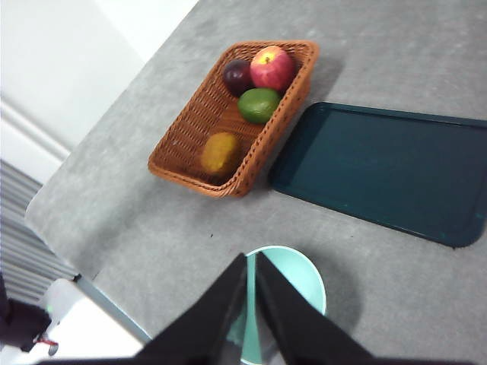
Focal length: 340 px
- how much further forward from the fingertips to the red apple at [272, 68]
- That'd be 0.446 metres.
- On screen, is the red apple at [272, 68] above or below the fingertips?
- In the picture, the red apple at [272, 68] is above the fingertips.
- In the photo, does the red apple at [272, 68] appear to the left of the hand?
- no
